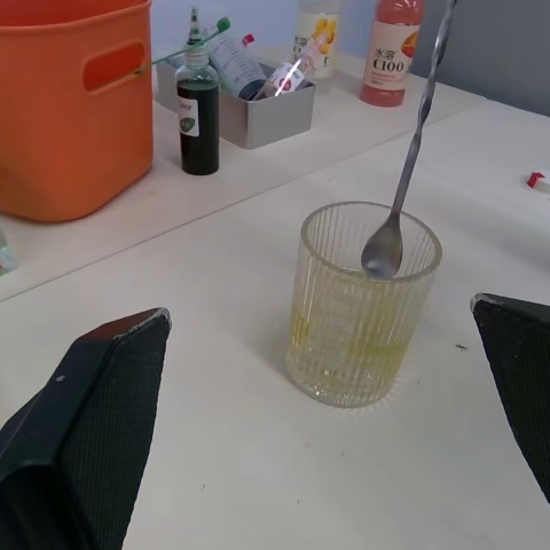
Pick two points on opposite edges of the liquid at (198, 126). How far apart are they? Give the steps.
Real size ≈ 8.6 cm
Edge pixels: (198, 81), (198, 174)
Apparent size = 174 − 81 = 93 px
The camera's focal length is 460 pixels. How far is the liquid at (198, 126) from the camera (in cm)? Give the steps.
Distance = focal length × real size / apparent size = 460 × 8.6 / 93 = 42.5 cm
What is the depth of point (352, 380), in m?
0.236
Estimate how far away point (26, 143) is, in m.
0.311
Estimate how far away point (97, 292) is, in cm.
31.4
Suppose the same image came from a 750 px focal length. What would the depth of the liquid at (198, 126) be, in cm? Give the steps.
Distance = focal length × real size / apparent size = 750 × 8.6 / 93 = 69.4 cm
